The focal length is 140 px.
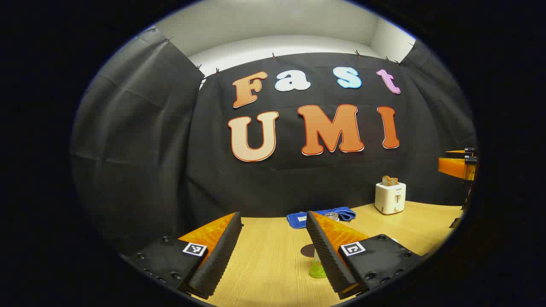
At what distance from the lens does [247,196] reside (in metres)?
0.759

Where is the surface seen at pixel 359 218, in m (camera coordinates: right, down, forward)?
(0.453, 0.365, 0.535)

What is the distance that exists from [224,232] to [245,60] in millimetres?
1648

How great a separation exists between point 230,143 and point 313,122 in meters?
0.519

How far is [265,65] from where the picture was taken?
951mm

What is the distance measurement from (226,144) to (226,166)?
0.157 meters

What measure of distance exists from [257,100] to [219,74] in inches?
25.88

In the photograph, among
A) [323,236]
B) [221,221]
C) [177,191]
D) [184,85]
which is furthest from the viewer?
[184,85]

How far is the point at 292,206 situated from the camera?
725 mm

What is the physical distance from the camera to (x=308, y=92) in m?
0.800

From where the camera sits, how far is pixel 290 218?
0.675 m

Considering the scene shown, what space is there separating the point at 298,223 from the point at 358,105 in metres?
0.889

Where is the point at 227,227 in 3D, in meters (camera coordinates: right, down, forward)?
(-0.042, 0.076, 0.106)

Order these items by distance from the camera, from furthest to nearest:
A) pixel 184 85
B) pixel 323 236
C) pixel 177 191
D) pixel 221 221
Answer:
pixel 184 85
pixel 177 191
pixel 221 221
pixel 323 236

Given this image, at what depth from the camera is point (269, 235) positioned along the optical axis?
50.5 centimetres

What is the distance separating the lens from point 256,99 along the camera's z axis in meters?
0.879

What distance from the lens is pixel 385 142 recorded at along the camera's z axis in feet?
2.128

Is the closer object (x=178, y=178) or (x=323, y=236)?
(x=323, y=236)

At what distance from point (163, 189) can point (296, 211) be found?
2.594ft

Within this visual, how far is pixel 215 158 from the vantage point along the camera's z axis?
2.706 feet

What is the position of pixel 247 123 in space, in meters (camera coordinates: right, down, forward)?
(-0.158, -0.235, 0.829)

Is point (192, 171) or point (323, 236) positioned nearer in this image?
point (323, 236)

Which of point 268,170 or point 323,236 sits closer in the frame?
point 323,236
